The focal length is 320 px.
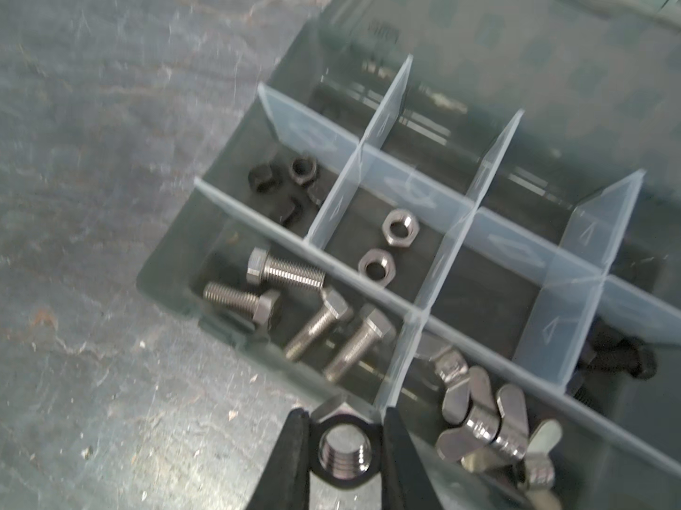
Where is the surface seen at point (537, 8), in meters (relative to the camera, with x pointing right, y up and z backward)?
(0.168, 0.197, -0.263)

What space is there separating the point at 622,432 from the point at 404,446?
14.1 centimetres

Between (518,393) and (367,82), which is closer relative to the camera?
(518,393)

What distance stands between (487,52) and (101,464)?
0.396 metres

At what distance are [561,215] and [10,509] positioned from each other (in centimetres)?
40.5

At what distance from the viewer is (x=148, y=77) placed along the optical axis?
0.263 metres

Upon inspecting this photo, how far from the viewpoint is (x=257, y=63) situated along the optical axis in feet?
0.861

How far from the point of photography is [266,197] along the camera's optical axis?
0.234 meters

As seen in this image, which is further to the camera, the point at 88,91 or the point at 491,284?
the point at 88,91

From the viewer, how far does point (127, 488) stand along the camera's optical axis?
201 millimetres

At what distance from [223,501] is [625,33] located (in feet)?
1.465

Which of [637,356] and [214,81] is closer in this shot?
[637,356]

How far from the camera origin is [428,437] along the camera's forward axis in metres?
0.199

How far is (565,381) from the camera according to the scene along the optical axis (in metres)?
0.152

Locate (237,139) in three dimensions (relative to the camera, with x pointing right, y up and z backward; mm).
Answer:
(-64, 67, -196)

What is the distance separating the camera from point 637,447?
0.148 meters

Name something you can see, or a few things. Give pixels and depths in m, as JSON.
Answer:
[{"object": "divider", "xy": [400, 362], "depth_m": 0.169}, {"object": "silver nut", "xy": [344, 457], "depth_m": 0.095}, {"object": "wing nuts", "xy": [488, 421], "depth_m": 0.184}, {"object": "hex screws", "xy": [285, 275], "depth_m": 0.205}, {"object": "stored silver nuts", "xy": [399, 227], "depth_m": 0.226}]

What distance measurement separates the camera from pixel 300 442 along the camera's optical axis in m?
0.079
